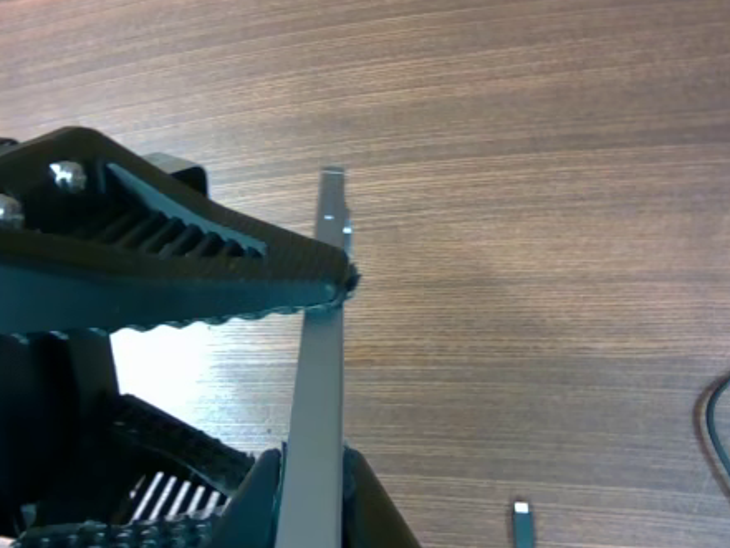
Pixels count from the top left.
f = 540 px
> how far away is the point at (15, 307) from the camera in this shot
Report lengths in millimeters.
Somewhere near 87 mm.
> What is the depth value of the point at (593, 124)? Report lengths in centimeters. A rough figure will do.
Estimated at 42 cm.
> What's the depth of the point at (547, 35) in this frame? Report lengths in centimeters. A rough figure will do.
That's 44 cm.
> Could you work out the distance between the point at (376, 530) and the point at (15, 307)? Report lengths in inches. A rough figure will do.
~3 in
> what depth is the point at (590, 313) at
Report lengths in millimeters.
Around 387 mm.
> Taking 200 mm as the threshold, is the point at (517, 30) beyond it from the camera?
yes
